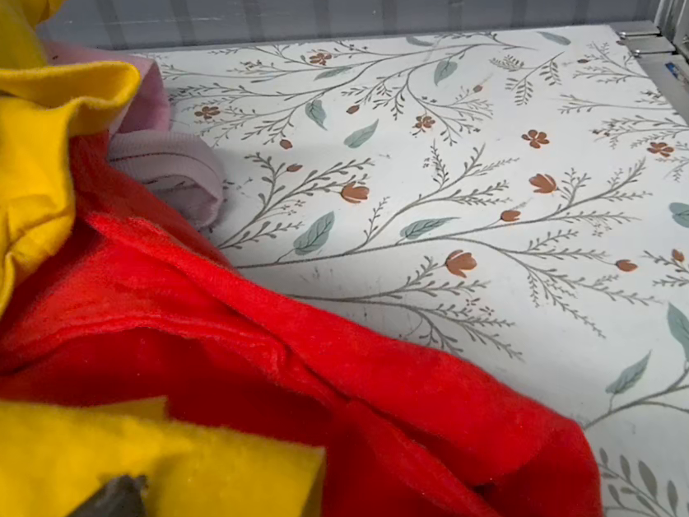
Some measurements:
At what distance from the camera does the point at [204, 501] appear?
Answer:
10.7 centimetres or so.
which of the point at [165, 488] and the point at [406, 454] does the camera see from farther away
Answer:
The point at [406, 454] sits farther back.
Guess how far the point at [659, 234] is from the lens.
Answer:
26.4 centimetres, roughly.
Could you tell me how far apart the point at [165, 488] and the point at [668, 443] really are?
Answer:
Straight line: 18.1 centimetres.
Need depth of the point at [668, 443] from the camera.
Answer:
Roughly 20.0 centimetres from the viewpoint.
